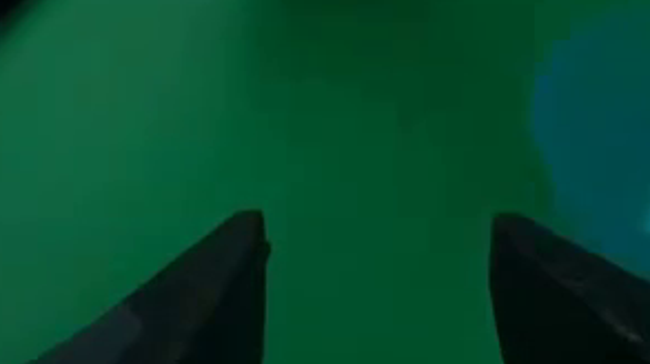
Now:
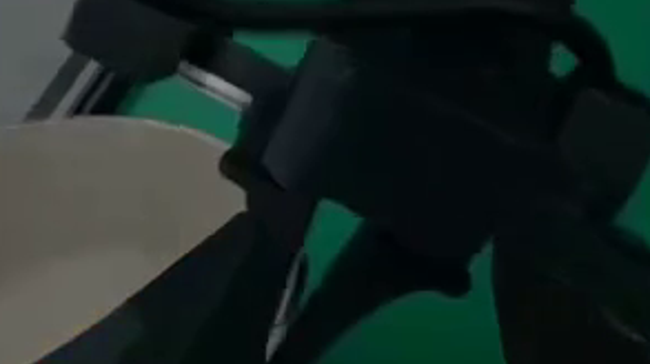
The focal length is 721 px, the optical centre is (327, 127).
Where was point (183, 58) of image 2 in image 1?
moved
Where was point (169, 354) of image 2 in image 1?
on the gripper
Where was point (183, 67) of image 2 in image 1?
moved
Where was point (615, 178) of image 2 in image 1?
moved
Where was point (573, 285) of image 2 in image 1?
on the gripper
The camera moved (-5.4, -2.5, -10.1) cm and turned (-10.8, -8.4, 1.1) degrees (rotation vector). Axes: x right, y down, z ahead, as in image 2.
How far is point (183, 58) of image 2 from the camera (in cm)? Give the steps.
Match in image 1: it moved, so can't triangulate
Depth by eye ~ 20.2 cm
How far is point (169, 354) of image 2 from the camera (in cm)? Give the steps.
Match in image 1: it moves with the camera, so can't triangulate
Depth by eye ~ 6.4 cm
